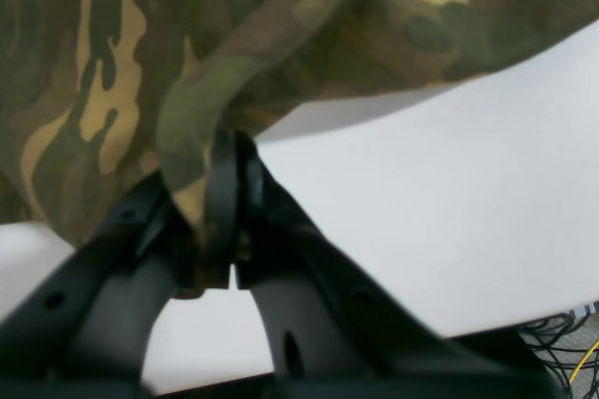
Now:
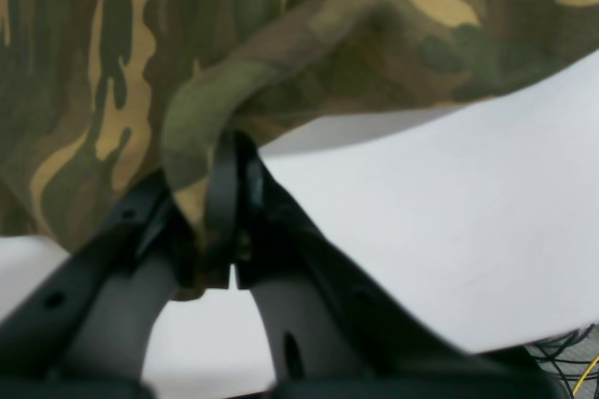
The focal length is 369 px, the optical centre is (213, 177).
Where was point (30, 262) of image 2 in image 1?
[26, 251]
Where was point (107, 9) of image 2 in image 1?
out of view
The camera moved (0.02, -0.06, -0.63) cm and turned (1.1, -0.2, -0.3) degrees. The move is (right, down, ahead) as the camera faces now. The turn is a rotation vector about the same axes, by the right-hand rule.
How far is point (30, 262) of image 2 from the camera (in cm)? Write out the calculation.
Match in image 1: (26, 251)
Lens distortion: small
With the camera's turn undone = (26, 251) rotated by (-1.1, 0.2, 0.3) degrees = (26, 257)
Disparity in y = 257 - 262 = -5 px, too small to triangulate
Estimated depth ≈ 22.5 cm
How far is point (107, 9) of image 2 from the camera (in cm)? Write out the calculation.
Match in image 1: out of view, so can't triangulate
Estimated depth ≈ 16.4 cm
